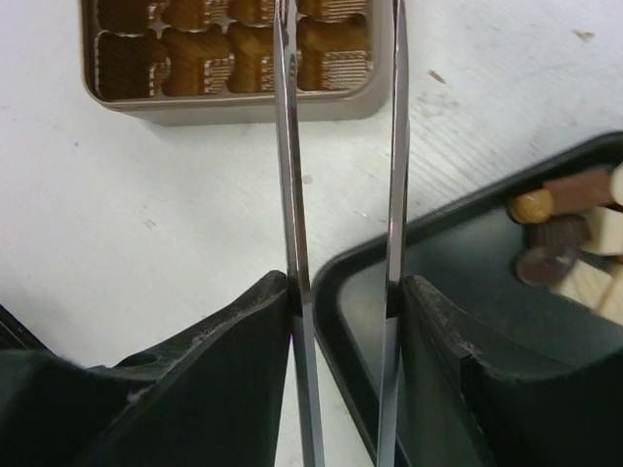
[request] If this photo were flipped left-to-right, on which side would the black tray near column 464, row 238 appear, right or left?
[reply] Left.
[request] Laying a cloth over one half of the frame, left or right, which half leaves the part of the black tray near column 464, row 238 uncovered?
[reply] Left.
